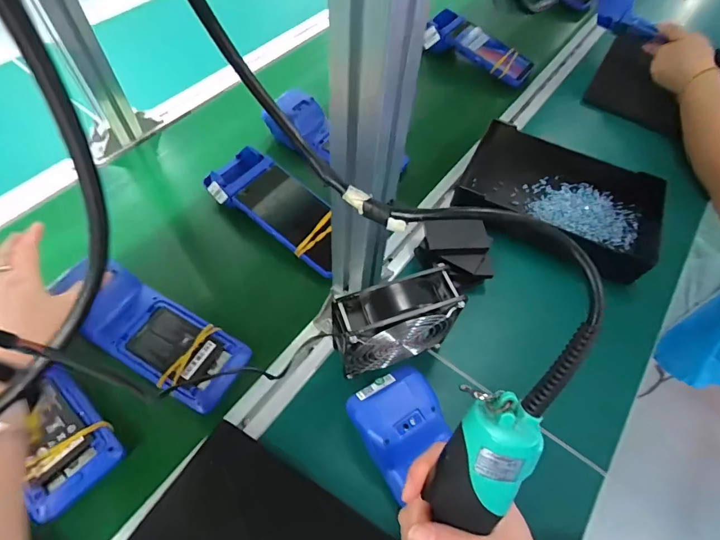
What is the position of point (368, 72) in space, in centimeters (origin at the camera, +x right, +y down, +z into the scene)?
(0.5, -11.1, 22.8)

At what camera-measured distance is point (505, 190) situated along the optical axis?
58.6 centimetres

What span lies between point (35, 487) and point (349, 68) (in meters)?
0.434

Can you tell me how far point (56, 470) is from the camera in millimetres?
367

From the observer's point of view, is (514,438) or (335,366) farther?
(335,366)

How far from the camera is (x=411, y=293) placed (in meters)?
0.394

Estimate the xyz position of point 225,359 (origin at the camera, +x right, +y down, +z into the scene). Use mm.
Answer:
(-144, 96, 435)

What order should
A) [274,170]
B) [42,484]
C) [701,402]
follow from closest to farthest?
[42,484] < [274,170] < [701,402]

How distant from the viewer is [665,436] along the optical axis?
1.217 metres

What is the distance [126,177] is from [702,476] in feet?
5.555

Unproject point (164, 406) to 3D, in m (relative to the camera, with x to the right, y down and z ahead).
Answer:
(-0.205, 0.144, 0.427)

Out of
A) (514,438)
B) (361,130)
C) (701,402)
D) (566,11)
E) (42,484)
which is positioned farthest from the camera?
(701,402)

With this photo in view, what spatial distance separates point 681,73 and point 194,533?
32.38 inches

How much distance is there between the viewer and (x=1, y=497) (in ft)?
0.825

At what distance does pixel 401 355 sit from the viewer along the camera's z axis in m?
0.422

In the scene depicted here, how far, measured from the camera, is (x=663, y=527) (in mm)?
1329

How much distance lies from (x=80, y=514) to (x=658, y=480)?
62.08 inches

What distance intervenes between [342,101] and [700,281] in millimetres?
741

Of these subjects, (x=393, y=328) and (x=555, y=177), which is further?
(x=555, y=177)

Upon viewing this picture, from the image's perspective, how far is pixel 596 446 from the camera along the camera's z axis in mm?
426

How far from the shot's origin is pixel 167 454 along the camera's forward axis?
1.376 ft

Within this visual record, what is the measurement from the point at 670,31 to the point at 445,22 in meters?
0.360

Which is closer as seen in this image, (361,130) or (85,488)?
(361,130)
